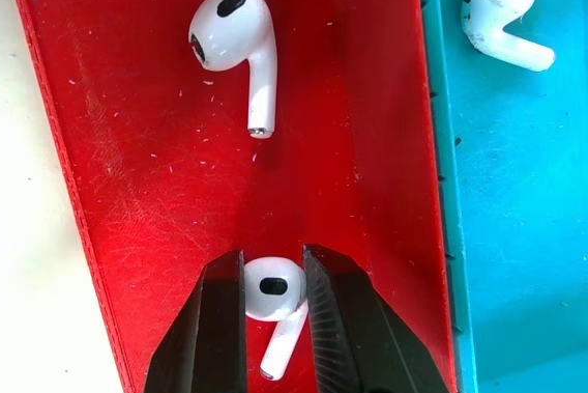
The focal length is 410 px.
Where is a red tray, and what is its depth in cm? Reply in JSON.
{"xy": [172, 187], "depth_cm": 11.8}
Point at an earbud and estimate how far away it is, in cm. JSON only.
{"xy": [232, 31], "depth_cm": 9.6}
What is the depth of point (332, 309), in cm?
7.4
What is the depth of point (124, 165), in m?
0.11
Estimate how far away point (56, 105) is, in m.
0.11
